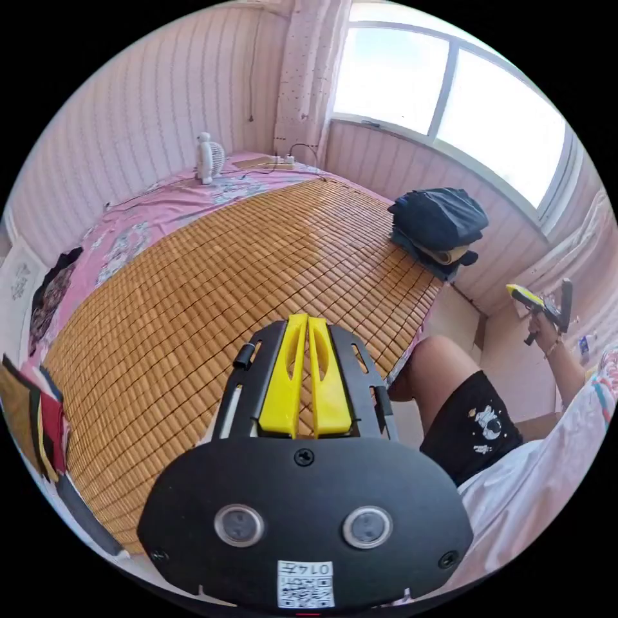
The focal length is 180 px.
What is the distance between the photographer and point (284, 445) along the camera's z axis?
4.9 centimetres

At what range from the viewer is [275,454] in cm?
4.6

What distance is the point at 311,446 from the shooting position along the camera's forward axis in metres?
0.049

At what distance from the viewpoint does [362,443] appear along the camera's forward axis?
49 millimetres

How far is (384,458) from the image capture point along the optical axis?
44mm
